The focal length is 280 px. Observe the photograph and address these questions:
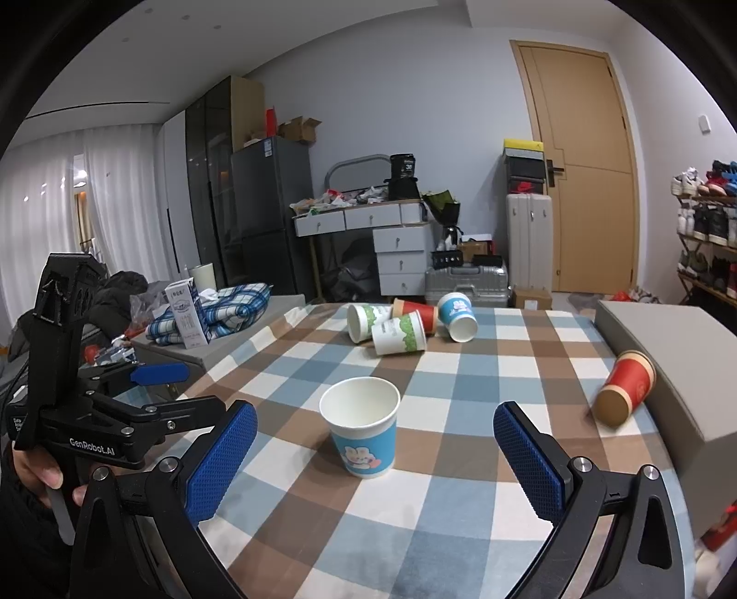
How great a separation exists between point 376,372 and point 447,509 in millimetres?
252

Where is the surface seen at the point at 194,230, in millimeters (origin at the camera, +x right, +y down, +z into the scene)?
(-1897, -931, 2408)

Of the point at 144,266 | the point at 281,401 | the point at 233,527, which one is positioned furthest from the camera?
the point at 144,266

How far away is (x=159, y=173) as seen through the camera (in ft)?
7.41

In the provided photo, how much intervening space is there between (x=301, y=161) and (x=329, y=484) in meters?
2.44

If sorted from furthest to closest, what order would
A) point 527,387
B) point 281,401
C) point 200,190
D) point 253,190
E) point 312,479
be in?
point 200,190 > point 253,190 > point 281,401 > point 527,387 > point 312,479

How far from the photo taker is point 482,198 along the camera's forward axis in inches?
74.21

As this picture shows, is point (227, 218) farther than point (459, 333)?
Yes

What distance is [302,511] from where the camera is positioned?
0.21m

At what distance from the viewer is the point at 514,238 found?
1.49 meters

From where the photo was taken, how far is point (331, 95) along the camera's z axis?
1882mm

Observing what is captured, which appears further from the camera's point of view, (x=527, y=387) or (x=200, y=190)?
(x=200, y=190)

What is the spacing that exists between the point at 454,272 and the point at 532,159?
914 mm

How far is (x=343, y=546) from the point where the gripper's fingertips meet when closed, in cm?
15.6

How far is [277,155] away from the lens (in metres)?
1.80

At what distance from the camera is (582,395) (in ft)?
0.98

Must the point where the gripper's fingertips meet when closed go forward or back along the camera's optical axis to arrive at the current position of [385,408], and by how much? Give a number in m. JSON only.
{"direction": "forward", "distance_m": 0.127}

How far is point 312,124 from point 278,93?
64.4 cm

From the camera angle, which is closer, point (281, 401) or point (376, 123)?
point (281, 401)

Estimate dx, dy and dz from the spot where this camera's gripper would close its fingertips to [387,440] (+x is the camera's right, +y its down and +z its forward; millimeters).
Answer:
(8, 66, 99)

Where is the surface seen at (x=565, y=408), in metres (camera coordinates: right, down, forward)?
(0.236, 0.110, 0.287)

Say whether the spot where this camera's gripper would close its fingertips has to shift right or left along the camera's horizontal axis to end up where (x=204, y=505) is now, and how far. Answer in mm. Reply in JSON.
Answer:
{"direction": "left", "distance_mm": 51}

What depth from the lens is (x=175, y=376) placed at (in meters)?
0.21

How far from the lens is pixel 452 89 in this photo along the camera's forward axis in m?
1.58

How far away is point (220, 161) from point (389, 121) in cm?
154.1

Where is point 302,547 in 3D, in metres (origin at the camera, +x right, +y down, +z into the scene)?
(-0.061, 0.187, 0.173)

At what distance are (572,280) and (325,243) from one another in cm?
208.6
